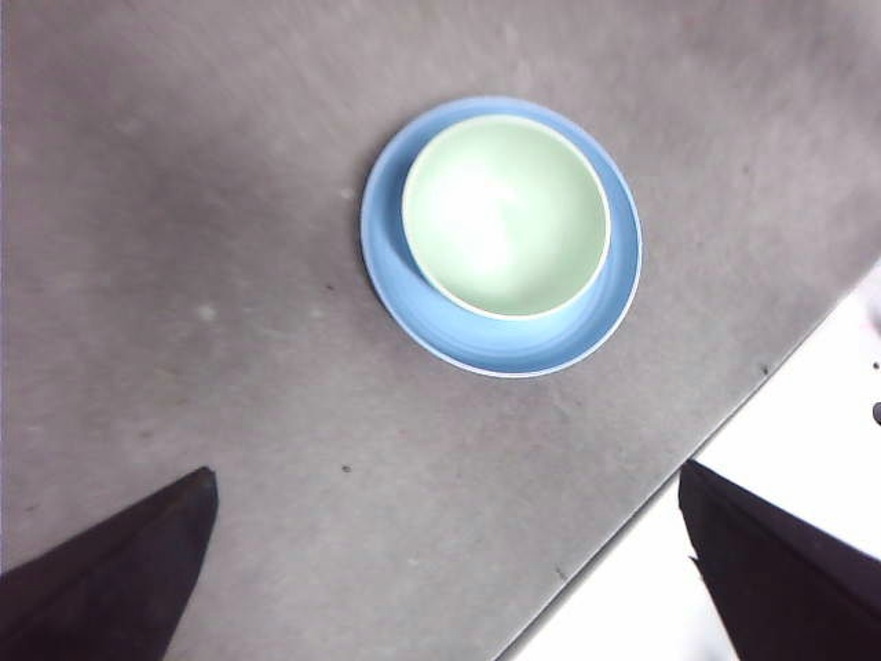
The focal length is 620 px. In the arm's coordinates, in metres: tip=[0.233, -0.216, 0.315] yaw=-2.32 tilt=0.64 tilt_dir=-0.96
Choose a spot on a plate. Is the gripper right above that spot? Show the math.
Plate: pixel (485, 344)
Spot straight below the gripper: (383, 496)
Error right in the picture ~ 0.068 m
Error up in the picture ~ 0.100 m
Picture right, in the arm's axes = (cos(yaw), sin(yaw)) = (cos(-2.32), sin(-2.32)) = (-0.681, -0.732)
Picture up, in the arm's axes = (-sin(yaw), cos(yaw)) = (0.732, -0.681)
Move = error right * picture right + error up * picture up = 0.068 * (-0.681, -0.732) + 0.100 * (0.732, -0.681) = (0.027, -0.118) m
Goal = tip + move = (0.233, -0.216) + (0.027, -0.118) = (0.260, -0.334) m
Length of the move = sqrt(0.027**2 + (-0.118)**2) = 0.121 m
Lined up (within 0.02 m)? 0.121 >= 0.02, so no
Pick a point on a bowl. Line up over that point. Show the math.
Bowl: pixel (503, 203)
Spot straight below the gripper: (383, 496)
Error right in the picture ~ 0.082 m
Error up in the picture ~ 0.206 m
Picture right, in the arm's axes = (cos(yaw), sin(yaw)) = (cos(-2.32), sin(-2.32)) = (-0.681, -0.732)
Picture up, in the arm's axes = (-sin(yaw), cos(yaw)) = (0.732, -0.681)
Move = error right * picture right + error up * picture up = 0.082 * (-0.681, -0.732) + 0.206 * (0.732, -0.681) = (0.095, -0.200) m
Goal = tip + move = (0.233, -0.216) + (0.095, -0.200) = (0.328, -0.416) m
Length of the move = sqrt(0.095**2 + (-0.200)**2) = 0.221 m
Lined up already (within 0.02 m)? 0.221 >= 0.02, so no
